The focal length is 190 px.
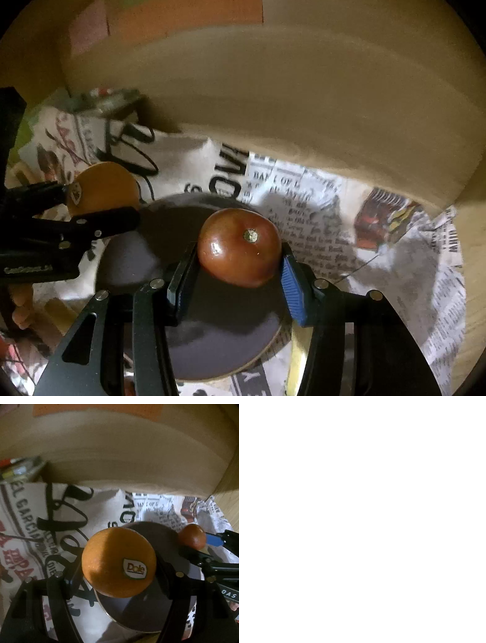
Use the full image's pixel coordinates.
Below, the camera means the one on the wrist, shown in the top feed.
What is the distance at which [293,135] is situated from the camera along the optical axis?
0.213 meters

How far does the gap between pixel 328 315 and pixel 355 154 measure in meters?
0.199

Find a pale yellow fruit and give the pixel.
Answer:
(295, 354)

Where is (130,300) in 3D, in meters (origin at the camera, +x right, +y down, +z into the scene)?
(-0.048, 0.044, 0.063)

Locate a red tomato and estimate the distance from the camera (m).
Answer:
[239, 246], 0.094 m

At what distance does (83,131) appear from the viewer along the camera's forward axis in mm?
163

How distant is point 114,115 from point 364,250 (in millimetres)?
366

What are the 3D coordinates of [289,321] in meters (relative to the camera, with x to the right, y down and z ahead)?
(0.043, 0.110, 0.142)

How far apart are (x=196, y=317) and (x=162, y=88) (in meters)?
0.280

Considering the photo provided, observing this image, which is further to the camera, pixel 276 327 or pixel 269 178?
pixel 269 178

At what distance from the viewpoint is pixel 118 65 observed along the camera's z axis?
0.657ft

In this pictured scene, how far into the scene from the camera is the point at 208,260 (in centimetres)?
9.6

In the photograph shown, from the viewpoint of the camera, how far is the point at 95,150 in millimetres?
180

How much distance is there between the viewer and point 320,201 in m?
0.237

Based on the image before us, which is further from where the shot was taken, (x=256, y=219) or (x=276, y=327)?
(x=276, y=327)

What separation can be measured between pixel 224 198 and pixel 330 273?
145mm

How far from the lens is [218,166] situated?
236 millimetres

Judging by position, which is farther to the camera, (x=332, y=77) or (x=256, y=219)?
(x=332, y=77)

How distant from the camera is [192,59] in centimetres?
17.9
